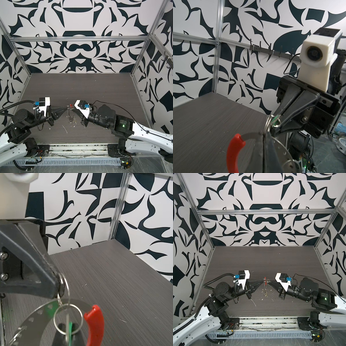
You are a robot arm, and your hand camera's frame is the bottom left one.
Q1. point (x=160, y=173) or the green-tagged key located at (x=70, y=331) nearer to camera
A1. the green-tagged key located at (x=70, y=331)

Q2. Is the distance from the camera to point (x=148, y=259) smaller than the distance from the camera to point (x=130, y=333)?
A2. no

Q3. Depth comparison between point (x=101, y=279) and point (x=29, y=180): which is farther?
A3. point (x=101, y=279)

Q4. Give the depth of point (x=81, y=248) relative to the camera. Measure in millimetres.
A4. roughly 818 mm

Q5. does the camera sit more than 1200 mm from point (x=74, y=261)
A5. no

